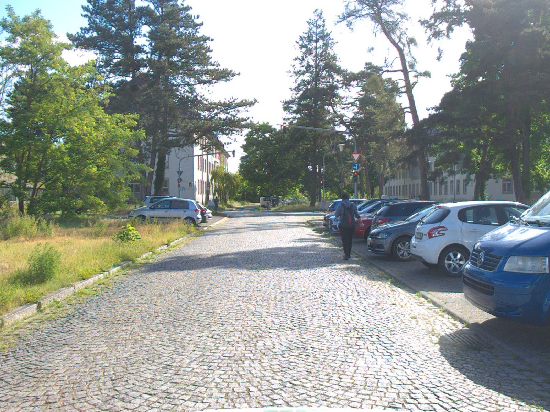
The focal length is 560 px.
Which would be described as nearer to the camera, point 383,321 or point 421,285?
point 383,321

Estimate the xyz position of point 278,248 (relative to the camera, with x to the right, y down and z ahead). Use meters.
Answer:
(0.10, 1.27, 17.40)

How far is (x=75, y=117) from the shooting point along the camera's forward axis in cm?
2834

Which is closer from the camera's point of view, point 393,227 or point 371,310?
point 371,310

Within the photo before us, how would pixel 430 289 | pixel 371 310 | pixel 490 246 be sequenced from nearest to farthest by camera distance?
pixel 490 246 < pixel 371 310 < pixel 430 289

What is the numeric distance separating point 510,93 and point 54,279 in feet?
84.4

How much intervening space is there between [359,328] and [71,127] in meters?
24.7

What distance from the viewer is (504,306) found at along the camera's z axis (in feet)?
20.6

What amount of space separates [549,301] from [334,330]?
7.75 ft

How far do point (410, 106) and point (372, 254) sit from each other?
114ft

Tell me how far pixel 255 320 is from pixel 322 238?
1511 centimetres

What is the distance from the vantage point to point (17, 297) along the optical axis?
7.99m

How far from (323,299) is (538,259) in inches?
134

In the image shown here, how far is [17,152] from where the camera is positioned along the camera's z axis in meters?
28.6

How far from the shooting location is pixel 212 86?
52.2 m

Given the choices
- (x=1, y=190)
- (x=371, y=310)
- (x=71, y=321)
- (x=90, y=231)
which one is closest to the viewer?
(x=71, y=321)

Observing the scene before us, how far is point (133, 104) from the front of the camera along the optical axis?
1775 inches

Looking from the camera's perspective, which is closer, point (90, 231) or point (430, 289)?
point (430, 289)

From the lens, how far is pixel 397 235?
14.2 metres

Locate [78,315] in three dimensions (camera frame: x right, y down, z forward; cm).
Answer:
(-274, 145, 775)

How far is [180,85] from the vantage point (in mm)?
53900

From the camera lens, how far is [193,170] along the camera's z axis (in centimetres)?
7782

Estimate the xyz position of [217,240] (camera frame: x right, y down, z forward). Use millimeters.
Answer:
(-2121, 1233, 20515)
